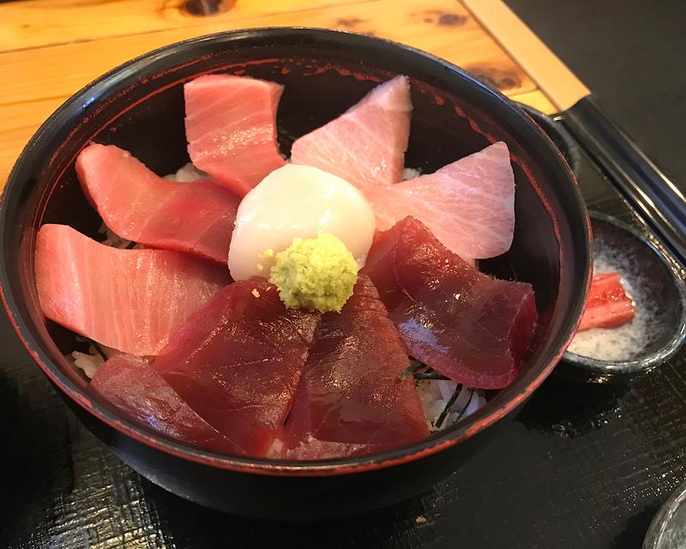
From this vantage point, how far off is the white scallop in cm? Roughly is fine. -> About 25 centimeters
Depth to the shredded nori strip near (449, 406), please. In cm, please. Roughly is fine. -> About 25 centimeters
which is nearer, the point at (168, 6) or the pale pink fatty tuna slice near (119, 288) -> The pale pink fatty tuna slice near (119, 288)
